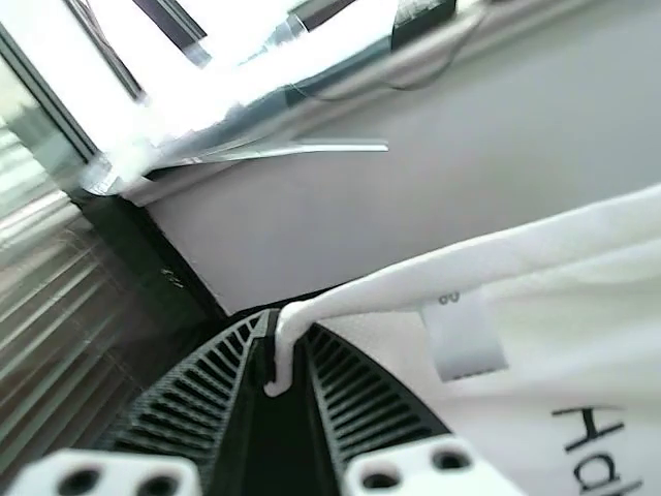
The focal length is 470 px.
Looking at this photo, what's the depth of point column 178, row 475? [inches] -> 2.7 in from the camera.
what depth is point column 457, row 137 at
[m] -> 0.575 m or so.
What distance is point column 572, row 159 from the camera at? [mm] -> I'd estimate 564 mm.
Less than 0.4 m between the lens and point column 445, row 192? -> no
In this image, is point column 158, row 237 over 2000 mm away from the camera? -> no
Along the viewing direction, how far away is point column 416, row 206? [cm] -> Depth: 64.3 cm.
